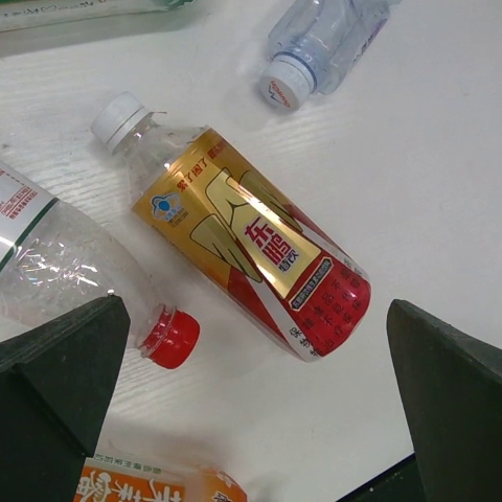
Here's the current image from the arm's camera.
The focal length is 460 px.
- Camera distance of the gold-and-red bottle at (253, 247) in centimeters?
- 24.1 cm
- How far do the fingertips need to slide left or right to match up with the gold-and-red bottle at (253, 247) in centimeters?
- Left 0.5 cm
